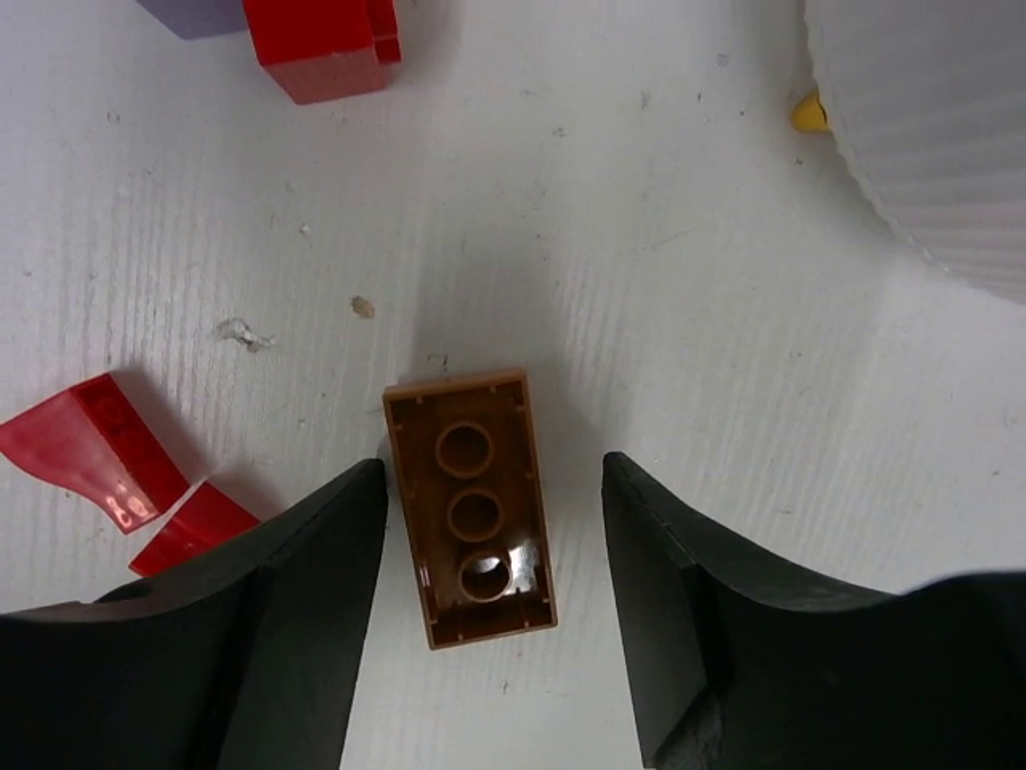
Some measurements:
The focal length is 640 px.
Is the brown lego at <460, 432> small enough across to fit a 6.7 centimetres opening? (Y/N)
Y
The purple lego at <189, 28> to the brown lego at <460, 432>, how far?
9.6 centimetres
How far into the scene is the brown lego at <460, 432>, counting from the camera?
14.3 centimetres
